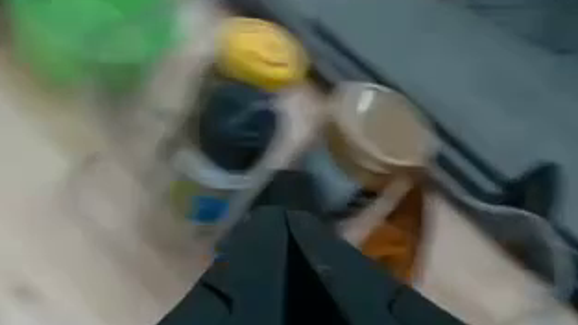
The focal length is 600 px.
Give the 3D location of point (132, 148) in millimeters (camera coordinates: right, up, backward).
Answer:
(-104, 9, -390)

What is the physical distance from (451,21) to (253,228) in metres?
2.786

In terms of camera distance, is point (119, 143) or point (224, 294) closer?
point (224, 294)

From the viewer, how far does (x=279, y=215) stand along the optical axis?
102 mm

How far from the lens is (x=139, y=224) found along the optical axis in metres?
0.359

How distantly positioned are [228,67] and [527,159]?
2164 millimetres

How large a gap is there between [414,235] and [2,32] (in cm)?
30.4

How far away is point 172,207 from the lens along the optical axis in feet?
1.087

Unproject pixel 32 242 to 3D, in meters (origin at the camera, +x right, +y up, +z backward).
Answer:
(-0.142, -0.044, -0.321)

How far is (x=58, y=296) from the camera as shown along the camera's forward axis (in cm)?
31.1

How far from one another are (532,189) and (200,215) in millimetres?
318

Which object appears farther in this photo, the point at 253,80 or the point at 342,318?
the point at 253,80

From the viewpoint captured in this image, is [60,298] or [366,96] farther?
[366,96]

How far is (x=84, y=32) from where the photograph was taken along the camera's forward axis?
429 mm

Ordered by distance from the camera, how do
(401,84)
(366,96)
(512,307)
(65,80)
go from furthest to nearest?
(401,84), (512,307), (65,80), (366,96)

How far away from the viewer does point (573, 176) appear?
2.358 m

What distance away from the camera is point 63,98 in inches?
15.31

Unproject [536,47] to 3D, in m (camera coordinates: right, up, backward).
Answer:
(1.160, 0.549, -2.927)

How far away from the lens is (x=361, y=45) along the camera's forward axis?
2.268m

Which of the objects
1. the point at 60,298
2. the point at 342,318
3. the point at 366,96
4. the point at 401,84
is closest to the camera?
the point at 342,318

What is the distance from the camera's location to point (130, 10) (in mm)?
451

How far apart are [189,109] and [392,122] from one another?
11.8cm

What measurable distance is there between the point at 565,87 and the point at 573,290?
255.1cm
